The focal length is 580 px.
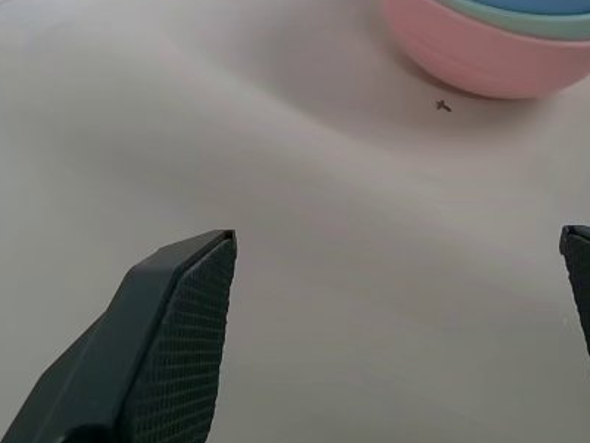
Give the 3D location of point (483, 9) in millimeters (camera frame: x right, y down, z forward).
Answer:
(76, -86, 226)

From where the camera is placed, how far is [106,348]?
0.067m

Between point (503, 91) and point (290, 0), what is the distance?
0.442 ft

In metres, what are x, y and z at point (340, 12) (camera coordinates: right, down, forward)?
(0.026, -0.118, 0.321)

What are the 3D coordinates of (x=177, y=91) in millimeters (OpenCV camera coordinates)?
(-53, -59, 268)

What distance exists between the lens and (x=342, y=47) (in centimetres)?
30.0

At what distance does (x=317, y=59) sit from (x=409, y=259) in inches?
4.94

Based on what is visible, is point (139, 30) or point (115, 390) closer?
point (115, 390)

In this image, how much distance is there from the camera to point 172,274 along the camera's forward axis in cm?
7.9

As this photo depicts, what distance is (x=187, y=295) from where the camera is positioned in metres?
0.079

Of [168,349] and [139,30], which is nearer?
[168,349]

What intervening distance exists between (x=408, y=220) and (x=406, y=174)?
0.026m

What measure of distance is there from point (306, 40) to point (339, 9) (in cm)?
3.9

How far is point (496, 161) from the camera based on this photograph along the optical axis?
260mm

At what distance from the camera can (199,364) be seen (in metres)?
0.082

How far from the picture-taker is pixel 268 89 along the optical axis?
275 millimetres

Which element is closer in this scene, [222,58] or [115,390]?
[115,390]

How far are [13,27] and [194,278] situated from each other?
26.0cm

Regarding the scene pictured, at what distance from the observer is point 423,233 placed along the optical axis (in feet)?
0.751

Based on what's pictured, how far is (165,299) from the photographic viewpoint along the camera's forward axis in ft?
0.242

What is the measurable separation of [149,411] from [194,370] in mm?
15
